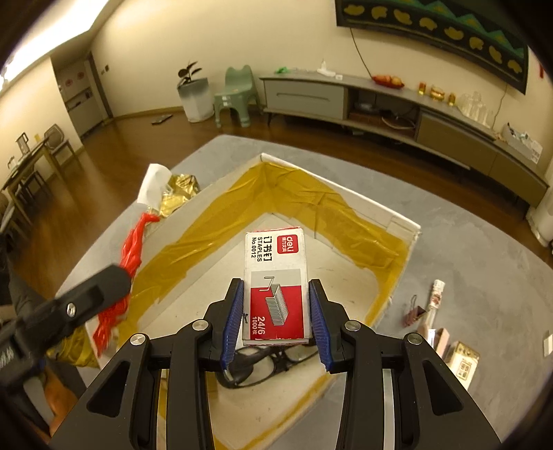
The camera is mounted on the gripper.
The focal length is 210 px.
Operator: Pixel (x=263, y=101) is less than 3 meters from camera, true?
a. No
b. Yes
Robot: b. Yes
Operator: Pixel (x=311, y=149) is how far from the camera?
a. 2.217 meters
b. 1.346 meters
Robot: b. 1.346 meters
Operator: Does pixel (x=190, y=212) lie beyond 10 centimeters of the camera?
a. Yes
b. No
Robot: a. Yes
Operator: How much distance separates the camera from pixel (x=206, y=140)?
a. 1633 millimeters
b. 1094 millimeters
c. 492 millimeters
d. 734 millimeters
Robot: a. 1633 millimeters
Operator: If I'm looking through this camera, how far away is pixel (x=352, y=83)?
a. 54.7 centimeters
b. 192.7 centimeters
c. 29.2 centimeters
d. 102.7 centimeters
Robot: d. 102.7 centimeters
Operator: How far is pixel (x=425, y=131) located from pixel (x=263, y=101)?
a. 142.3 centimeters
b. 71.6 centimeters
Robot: a. 142.3 centimeters
